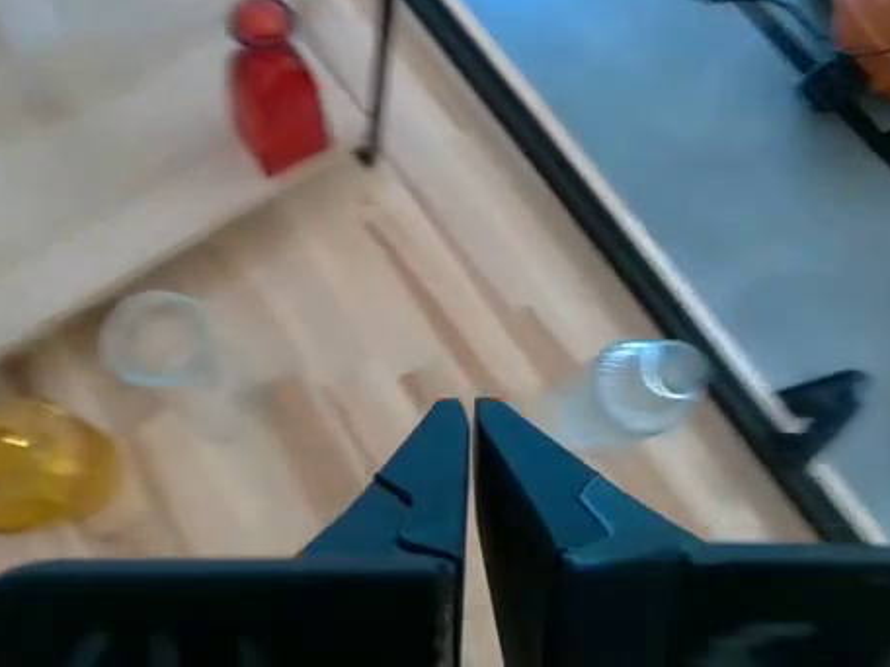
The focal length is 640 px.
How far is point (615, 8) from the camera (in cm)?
169.0
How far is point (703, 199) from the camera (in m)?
1.523
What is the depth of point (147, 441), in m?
0.419
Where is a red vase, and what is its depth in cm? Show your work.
Location: (276, 108)
Opposite edges: (231, 96), (309, 70)
Apparent size = √((309 - 231)² + (96 - 70)²) = 82 px
Physical size ≈ 5.1 cm
Distance from the camera = focal length × physical size / apparent size = 640 × 5.1 / 82 = 39.8 cm
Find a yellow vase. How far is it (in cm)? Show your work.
Location: (30, 461)
Opposite edges: (14, 400), (41, 526)
Apparent size = √((41 - 14)² + (526 - 400)²) = 129 px
Physical size ≈ 6.9 cm
Distance from the camera = focal length × physical size / apparent size = 640 × 6.9 / 129 = 34.2 cm
